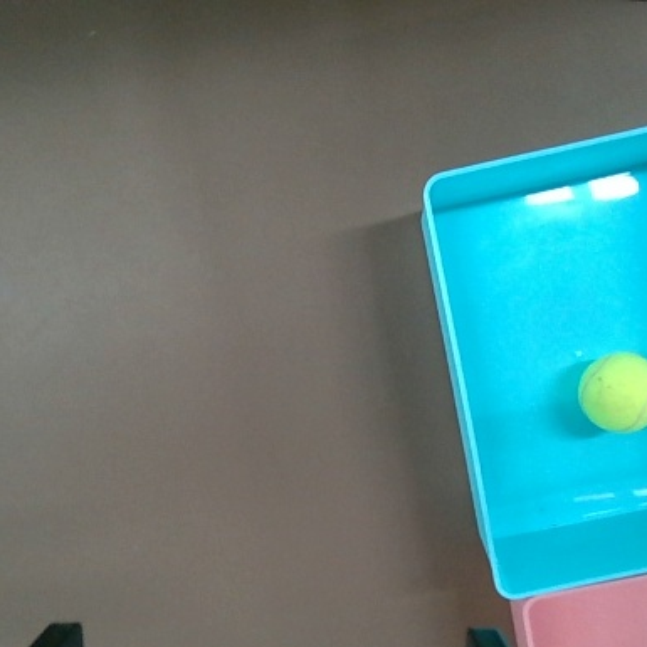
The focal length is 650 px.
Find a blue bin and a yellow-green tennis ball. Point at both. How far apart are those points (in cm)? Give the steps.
Blue bin: at (634, 242), depth ≈ 55.0 cm
Yellow-green tennis ball: at (624, 387), depth ≈ 51.2 cm
Gap across the image ≈ 12.7 cm
Depth gap = 55.0 − 51.2 = 3.8 cm
Straight-line distance = √(gap across the image² + depth gap²) = √(12.7² + 3.8²) = 13.3 cm
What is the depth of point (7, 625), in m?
0.61
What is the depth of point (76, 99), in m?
0.55
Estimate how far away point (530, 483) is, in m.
0.58
